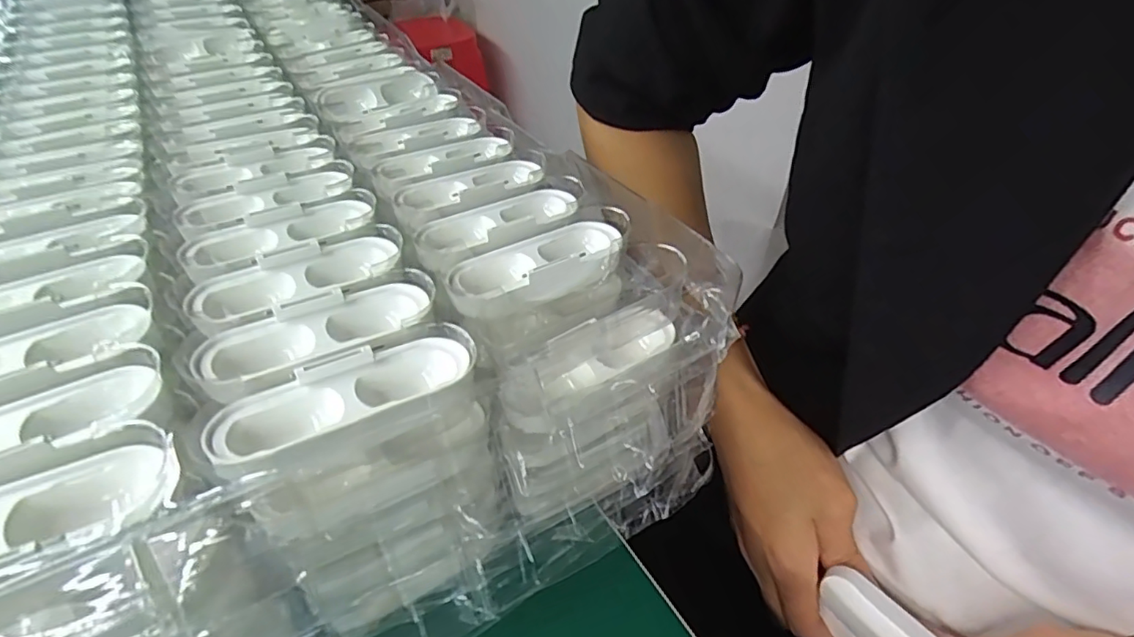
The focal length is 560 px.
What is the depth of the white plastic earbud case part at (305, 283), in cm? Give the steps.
Endpoints: (185, 312), (394, 242)
True span ~ 7.5 cm
Span in the image = sqrt((394 - 185)**2 + (312 - 242)**2) = 220 px
Depth = focal length * true span / span in the image = 560 * 7.5 / 220 = 19.1 cm
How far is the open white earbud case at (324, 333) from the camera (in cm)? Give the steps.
Endpoints: (190, 370), (431, 299)
True span ~ 7.7 cm
Span in the image = sqrt((431 - 190)**2 + (370 - 299)**2) = 251 px
Depth = focal length * true span / span in the image = 560 * 7.7 / 251 = 17.2 cm
